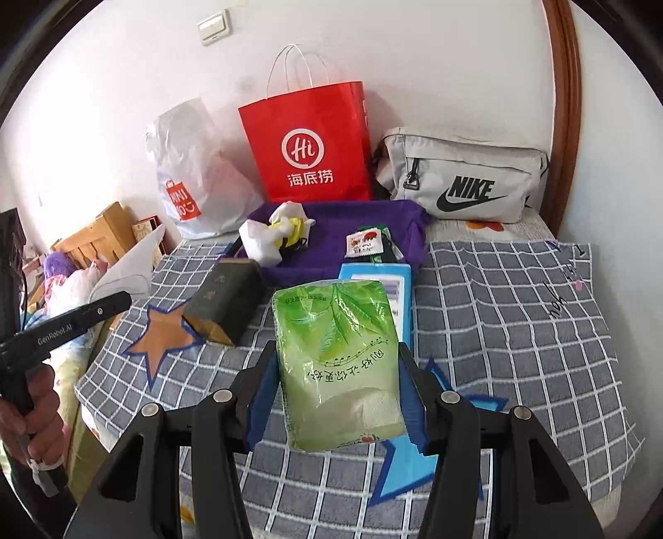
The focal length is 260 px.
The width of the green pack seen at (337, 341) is 1.9 inches.
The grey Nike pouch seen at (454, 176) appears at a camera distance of 15.8 inches.
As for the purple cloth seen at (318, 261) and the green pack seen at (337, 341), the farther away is the purple cloth.
